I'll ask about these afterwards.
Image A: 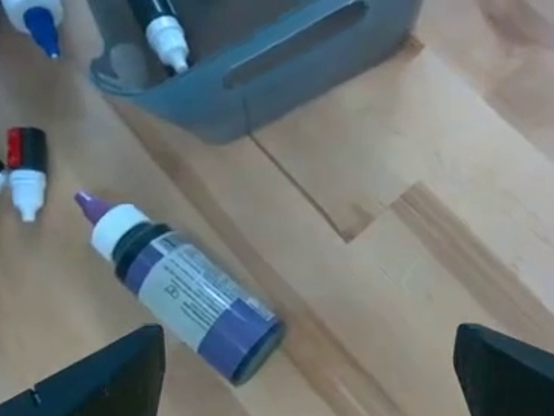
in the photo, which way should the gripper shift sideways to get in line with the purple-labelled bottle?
Left.
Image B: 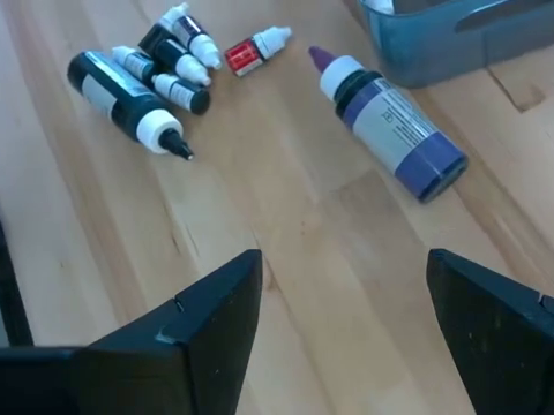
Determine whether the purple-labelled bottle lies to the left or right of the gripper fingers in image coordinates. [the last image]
Right.
